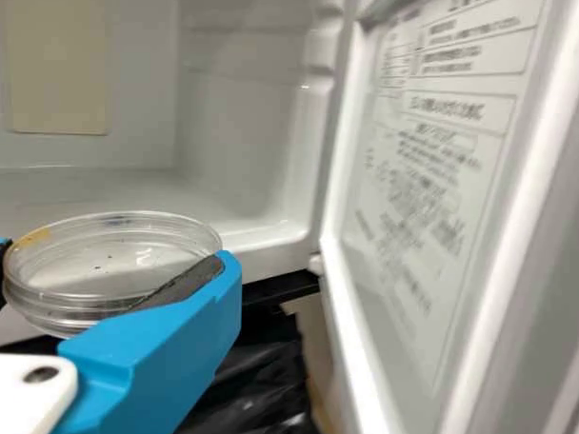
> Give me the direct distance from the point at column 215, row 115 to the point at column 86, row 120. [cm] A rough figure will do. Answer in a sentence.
The straight-line distance between the point at column 215, row 115 and the point at column 86, row 120 is 15 cm.
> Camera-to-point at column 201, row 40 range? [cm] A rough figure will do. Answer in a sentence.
In this image, the depth of the point at column 201, row 40 is roughly 44 cm.
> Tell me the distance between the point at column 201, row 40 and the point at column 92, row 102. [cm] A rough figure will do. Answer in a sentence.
A straight line from the point at column 201, row 40 to the point at column 92, row 102 would be 13 cm long.
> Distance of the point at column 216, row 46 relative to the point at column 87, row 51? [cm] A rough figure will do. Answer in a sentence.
The distance of the point at column 87, row 51 from the point at column 216, row 46 is about 13 cm.
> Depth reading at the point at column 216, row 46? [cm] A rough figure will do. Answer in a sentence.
The point at column 216, row 46 appears at a camera distance of 42 cm.
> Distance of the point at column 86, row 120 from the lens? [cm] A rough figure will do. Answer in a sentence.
The point at column 86, row 120 is at a depth of 46 cm.
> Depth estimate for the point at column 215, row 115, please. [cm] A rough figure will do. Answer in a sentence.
The camera is separated from the point at column 215, row 115 by 43 cm.
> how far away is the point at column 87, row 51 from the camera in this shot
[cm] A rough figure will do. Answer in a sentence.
The z-distance from the camera to the point at column 87, row 51 is 44 cm.
